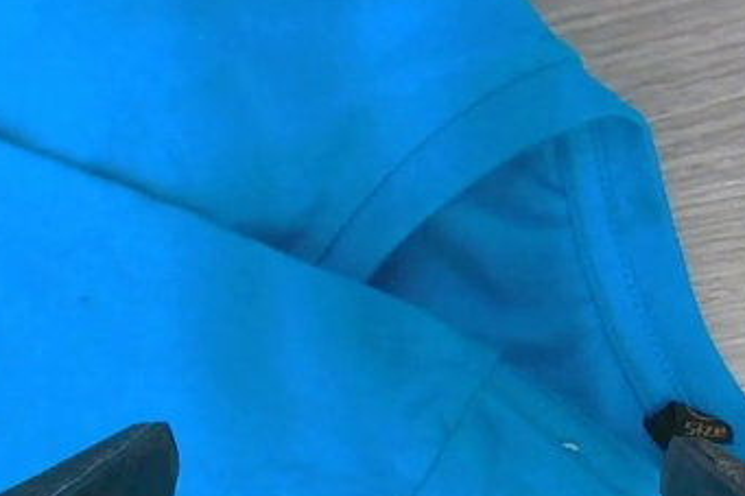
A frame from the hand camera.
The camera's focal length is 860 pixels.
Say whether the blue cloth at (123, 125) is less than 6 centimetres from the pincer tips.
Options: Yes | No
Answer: No
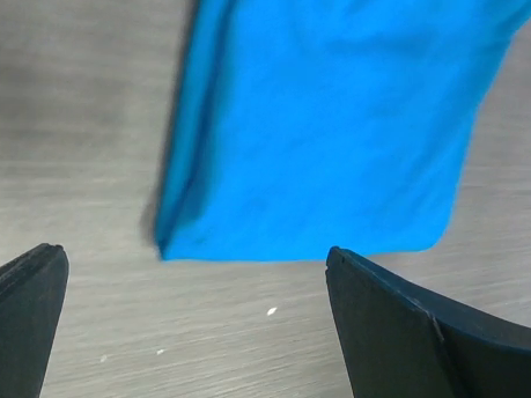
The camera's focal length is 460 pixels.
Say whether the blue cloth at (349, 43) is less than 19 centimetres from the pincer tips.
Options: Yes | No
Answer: Yes
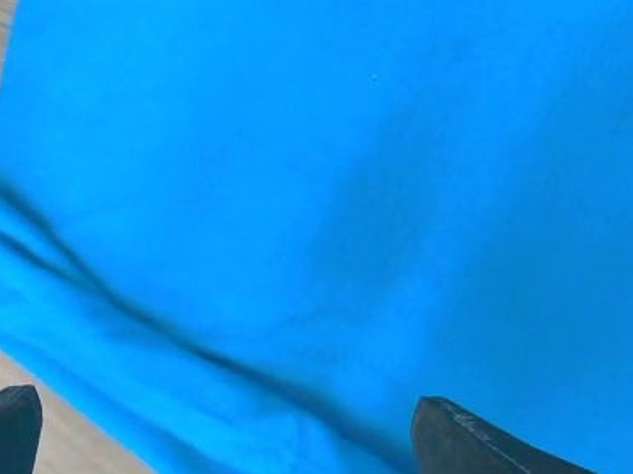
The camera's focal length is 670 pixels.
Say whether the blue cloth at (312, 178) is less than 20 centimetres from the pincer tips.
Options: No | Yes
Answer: Yes
